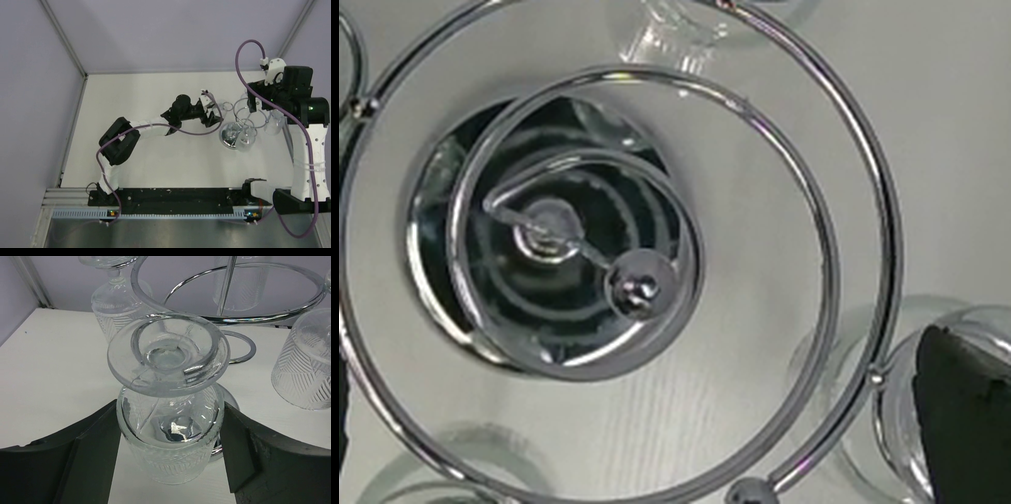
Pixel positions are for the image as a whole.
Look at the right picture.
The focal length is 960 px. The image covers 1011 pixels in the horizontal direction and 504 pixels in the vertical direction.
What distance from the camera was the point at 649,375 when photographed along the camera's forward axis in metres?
0.488

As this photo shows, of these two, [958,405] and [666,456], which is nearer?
[958,405]

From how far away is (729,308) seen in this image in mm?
494

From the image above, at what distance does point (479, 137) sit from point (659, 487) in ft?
0.650

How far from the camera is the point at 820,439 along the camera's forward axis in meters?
0.242

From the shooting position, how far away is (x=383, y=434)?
469 millimetres

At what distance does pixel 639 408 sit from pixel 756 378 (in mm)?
62

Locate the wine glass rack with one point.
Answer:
(517,271)

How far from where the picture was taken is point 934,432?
0.140 meters

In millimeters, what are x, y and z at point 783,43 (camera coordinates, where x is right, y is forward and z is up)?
(29, 257, 57)

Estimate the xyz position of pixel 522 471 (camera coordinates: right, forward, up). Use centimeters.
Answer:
(-7.6, 47.9, -10.9)

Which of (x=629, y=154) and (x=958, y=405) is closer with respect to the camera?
(x=958, y=405)

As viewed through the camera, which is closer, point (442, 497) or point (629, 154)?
point (442, 497)

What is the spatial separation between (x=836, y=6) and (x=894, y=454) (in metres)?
0.318

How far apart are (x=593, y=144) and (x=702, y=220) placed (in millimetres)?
70

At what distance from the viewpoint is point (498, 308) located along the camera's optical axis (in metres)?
0.457

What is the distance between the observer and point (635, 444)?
48.7cm

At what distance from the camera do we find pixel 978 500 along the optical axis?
122 mm
